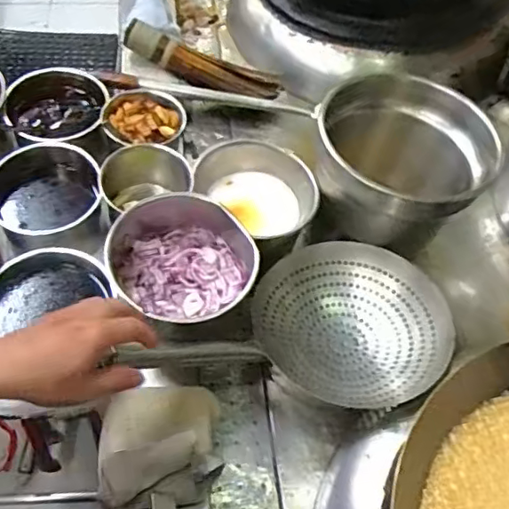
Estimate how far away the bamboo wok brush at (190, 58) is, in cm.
100.4
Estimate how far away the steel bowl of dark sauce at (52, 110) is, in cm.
89.9
